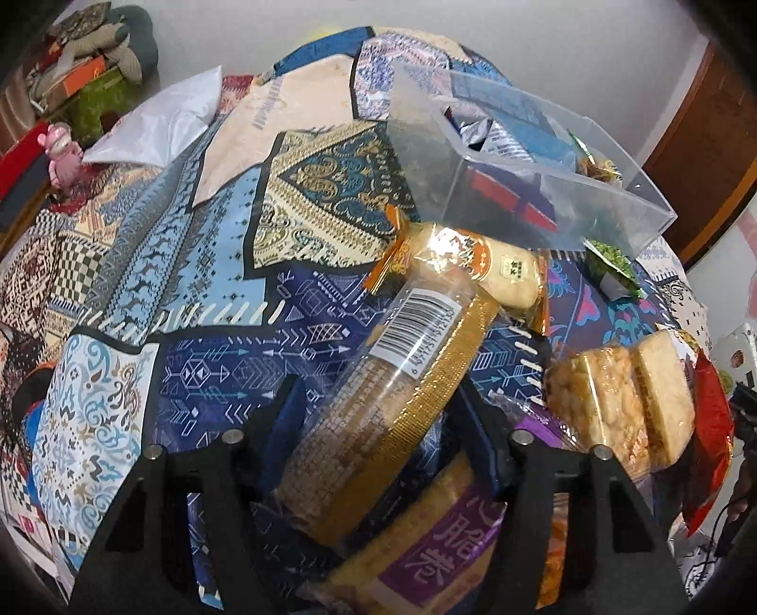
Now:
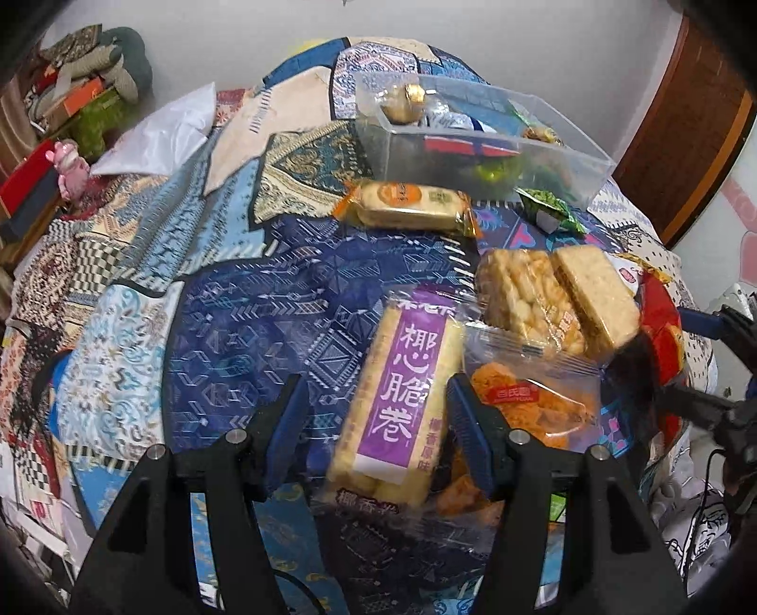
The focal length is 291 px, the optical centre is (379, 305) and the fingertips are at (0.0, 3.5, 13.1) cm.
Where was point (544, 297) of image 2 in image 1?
[623, 414]
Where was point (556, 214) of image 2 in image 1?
[626, 282]
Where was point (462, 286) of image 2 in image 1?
[529, 388]
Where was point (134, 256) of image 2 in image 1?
[103, 291]
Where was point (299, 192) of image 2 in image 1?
[314, 222]
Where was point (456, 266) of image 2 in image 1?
[523, 357]
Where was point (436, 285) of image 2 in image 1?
[502, 389]
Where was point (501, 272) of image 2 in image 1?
[589, 389]
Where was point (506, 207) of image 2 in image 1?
[568, 260]
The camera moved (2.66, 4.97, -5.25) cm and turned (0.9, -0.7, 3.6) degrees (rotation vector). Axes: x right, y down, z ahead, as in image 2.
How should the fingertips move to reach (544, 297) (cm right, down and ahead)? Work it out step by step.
Same point in image 1: (623, 414)
Lens distortion: too large to triangulate
Depth ≈ 14.1 cm
Right of the camera ≈ 9.0 cm
Down from the camera ≈ -0.5 cm
From the fingertips = (right, down, depth) − fingertips = (9.0, -0.5, 14.1) − (0.0, 3.5, 13.1) = (9.0, -4.0, 1.0) cm
Between the fingers? no
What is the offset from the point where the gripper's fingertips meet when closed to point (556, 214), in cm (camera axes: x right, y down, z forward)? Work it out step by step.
Same point in image 1: (626, 282)
Lens distortion: too large to triangulate
Depth ≈ 19.8 cm
Right of the camera ≈ 14.5 cm
Down from the camera ≈ -7.5 cm
From the fingertips = (right, down, depth) − fingertips = (14.5, -7.5, 19.8) − (0.0, 3.5, 13.1) = (14.5, -11.0, 6.7) cm
Between the fingers? no
